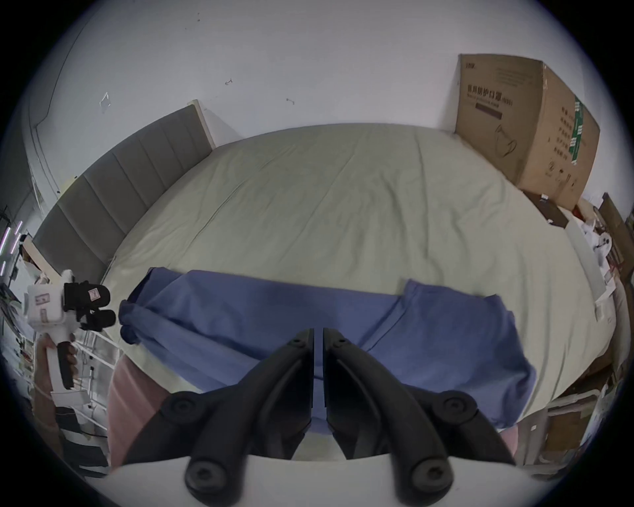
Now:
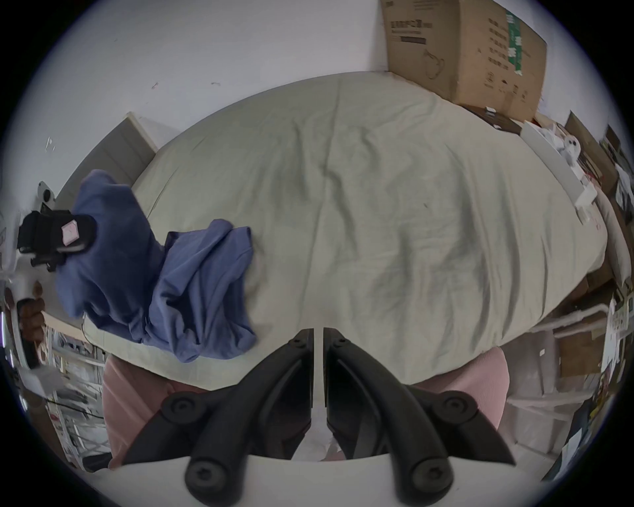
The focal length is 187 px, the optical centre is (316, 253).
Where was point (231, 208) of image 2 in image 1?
[326, 264]
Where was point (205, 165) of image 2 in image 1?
[284, 194]
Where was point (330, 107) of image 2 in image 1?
[416, 171]
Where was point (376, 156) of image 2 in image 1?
[466, 248]
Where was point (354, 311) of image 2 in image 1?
hidden
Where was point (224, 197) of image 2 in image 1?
[316, 247]
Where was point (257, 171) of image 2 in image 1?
[354, 229]
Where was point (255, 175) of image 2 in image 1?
[352, 233]
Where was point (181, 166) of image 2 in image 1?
[249, 181]
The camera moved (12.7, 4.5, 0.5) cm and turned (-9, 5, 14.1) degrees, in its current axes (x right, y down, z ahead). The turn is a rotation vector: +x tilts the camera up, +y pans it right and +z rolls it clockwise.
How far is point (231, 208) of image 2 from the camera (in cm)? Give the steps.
Same point in image 1: (326, 264)
Lens distortion: too large to triangulate
Depth by eye ≈ 27.3 cm
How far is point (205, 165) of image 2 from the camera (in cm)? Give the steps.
Same point in image 1: (284, 194)
Lens distortion: too large to triangulate
Depth by eye ≈ 38.5 cm
